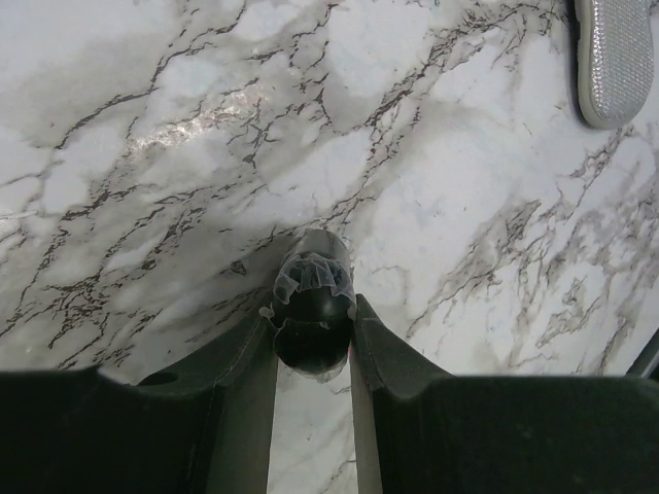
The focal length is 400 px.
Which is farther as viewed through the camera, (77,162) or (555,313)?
(555,313)

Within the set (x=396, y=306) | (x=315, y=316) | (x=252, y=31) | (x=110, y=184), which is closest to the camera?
(x=315, y=316)

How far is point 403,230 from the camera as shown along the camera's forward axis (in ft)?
0.67

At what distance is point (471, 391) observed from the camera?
35mm

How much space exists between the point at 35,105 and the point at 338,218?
11.5cm

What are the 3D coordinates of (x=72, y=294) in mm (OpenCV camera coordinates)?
(-85, 14, 130)

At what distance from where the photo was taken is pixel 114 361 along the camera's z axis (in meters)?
0.14

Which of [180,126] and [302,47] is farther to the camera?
[302,47]

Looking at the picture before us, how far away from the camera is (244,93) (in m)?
0.15

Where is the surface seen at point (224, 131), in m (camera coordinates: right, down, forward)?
(-0.040, -0.046, 0.152)

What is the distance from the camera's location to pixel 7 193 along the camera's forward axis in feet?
0.39

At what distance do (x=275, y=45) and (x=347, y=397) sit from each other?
6.27 inches

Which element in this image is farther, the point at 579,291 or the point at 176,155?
the point at 579,291

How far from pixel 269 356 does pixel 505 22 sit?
0.23 metres

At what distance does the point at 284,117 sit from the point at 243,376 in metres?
0.12

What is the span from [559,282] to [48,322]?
30.2 cm

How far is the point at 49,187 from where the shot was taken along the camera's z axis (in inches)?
4.89

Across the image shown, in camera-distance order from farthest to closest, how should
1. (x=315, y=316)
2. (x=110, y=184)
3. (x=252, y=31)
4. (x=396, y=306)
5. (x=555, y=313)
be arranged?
(x=555, y=313), (x=396, y=306), (x=252, y=31), (x=110, y=184), (x=315, y=316)

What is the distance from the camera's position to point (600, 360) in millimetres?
336

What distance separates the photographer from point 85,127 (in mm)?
128

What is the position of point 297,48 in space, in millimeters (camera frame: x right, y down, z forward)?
(-14, -83, 164)

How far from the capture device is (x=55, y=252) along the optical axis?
0.13 meters

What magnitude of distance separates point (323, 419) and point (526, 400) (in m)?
0.17
